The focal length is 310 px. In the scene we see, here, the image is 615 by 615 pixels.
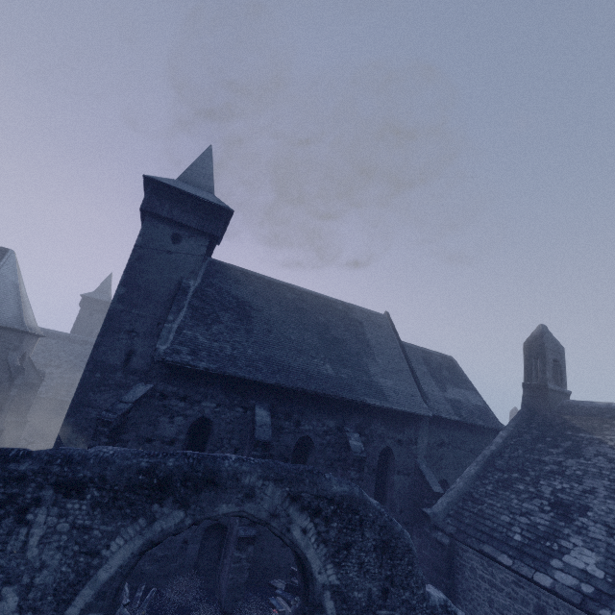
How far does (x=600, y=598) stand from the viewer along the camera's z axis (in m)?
8.20

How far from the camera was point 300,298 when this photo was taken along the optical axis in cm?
1836

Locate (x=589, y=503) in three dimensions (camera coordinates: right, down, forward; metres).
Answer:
(9.64, 6.68, 10.51)

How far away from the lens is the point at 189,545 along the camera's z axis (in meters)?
10.7

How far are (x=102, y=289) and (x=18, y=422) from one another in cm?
3226

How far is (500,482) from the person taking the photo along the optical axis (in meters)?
13.0

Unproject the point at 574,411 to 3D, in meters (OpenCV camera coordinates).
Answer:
(12.61, 4.93, 14.54)

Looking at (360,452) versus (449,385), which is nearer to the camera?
(360,452)

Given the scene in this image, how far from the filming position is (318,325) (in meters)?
17.2

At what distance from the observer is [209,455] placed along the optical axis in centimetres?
804

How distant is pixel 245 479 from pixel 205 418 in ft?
15.7

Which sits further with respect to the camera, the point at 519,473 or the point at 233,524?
the point at 519,473

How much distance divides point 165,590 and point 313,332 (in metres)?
11.3

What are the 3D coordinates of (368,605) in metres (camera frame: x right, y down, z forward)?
(1.62, 7.94, 8.19)

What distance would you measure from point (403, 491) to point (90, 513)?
12773mm

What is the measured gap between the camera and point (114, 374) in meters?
12.8

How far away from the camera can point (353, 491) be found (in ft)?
28.7

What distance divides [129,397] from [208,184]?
1220 cm

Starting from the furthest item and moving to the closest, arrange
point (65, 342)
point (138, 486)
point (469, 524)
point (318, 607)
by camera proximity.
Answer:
point (65, 342)
point (469, 524)
point (318, 607)
point (138, 486)

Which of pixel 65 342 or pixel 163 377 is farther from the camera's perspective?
pixel 65 342

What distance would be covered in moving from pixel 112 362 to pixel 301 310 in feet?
30.5

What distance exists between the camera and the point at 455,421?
56.2 feet

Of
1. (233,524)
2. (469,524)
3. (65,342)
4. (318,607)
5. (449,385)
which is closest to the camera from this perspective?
(318,607)
